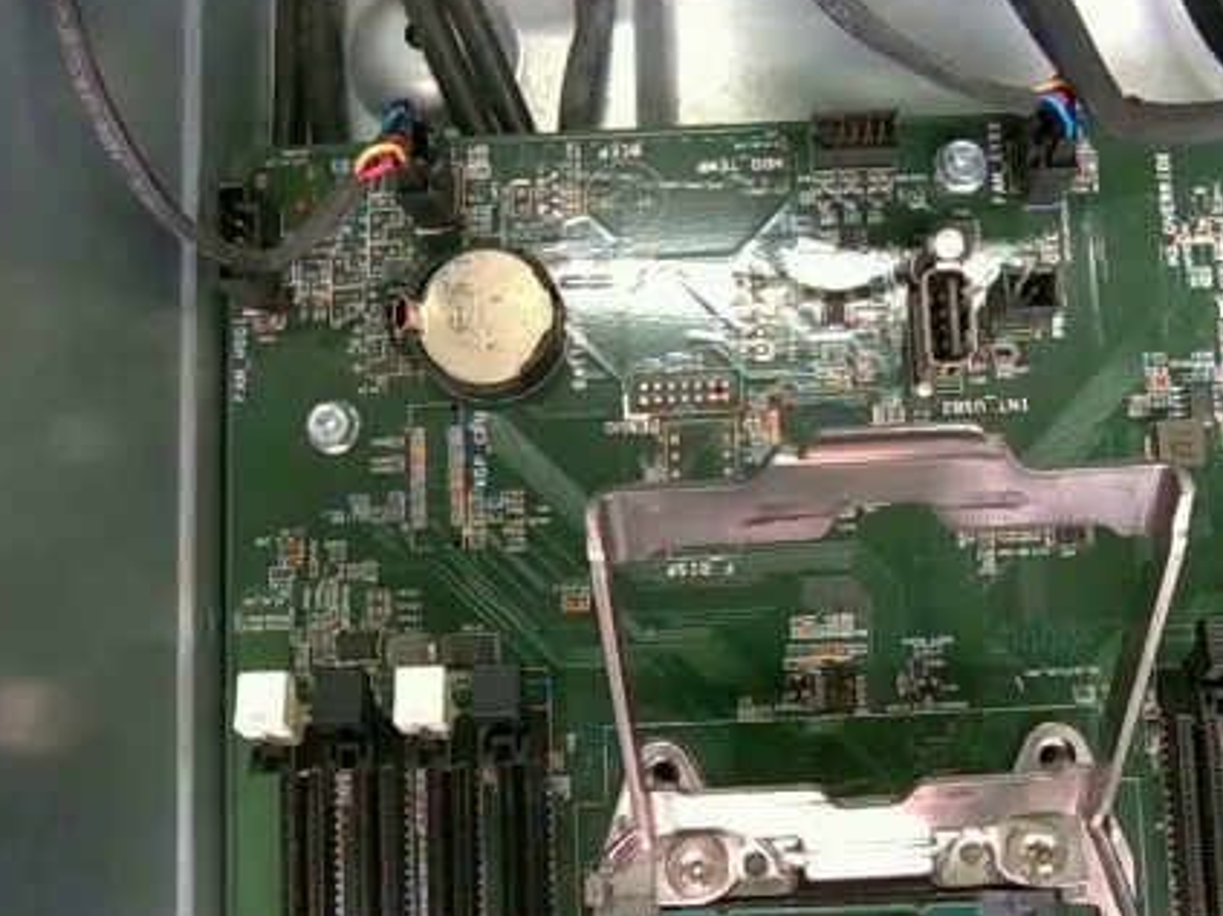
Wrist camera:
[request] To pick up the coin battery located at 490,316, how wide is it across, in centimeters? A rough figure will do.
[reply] around 2 centimeters
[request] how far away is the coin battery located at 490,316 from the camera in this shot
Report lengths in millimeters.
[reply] around 163 millimeters
